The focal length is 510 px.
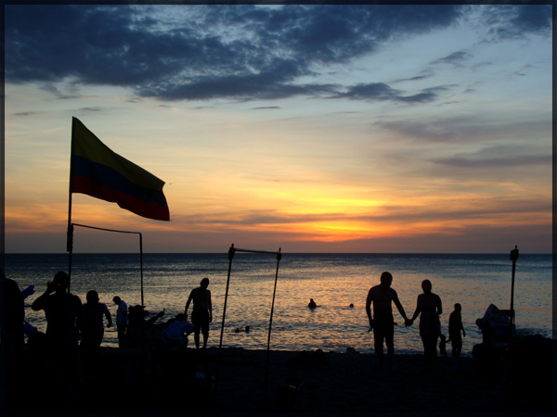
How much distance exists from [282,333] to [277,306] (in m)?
17.3

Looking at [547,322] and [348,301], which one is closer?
[547,322]

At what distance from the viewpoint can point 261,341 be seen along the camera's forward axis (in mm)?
26203

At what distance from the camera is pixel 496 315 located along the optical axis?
12.1 meters

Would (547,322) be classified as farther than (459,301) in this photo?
No

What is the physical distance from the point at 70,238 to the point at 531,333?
2892 centimetres

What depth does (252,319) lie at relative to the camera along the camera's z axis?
35.9 metres

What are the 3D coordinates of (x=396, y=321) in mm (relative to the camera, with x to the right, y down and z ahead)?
(7777, 7411, 33750)

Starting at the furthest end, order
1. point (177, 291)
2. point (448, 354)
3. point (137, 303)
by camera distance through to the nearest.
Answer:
1. point (177, 291)
2. point (137, 303)
3. point (448, 354)

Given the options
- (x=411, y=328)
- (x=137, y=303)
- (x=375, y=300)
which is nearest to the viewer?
(x=375, y=300)

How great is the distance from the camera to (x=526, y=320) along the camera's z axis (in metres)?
36.5

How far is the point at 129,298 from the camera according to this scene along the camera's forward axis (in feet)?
174

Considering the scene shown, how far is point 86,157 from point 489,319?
30.3 feet

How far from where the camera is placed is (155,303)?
48.2 meters

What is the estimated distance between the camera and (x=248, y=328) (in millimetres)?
29516

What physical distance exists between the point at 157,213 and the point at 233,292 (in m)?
52.6

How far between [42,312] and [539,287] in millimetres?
59069

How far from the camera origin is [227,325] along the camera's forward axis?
3209 cm

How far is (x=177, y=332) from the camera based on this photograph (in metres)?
11.0

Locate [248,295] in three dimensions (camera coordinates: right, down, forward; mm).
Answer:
(-3337, 9600, 56812)

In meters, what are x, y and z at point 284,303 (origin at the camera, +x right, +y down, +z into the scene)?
(0.58, 9.09, 49.09)

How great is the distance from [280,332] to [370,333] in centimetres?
540

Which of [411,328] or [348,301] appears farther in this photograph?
[348,301]
